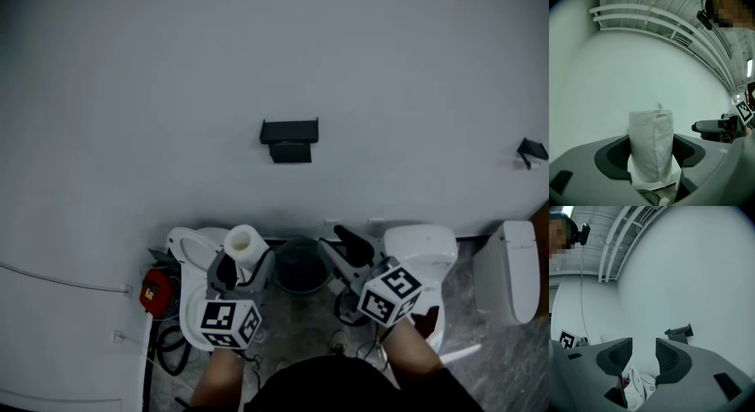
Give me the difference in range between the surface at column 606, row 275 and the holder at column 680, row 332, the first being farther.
28.7 inches
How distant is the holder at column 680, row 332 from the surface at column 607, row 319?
51.0 inches
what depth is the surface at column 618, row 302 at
54.3 inches
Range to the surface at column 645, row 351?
31.3 inches
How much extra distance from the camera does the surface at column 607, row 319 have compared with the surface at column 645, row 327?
10.9 inches
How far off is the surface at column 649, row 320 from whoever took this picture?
28.4 inches
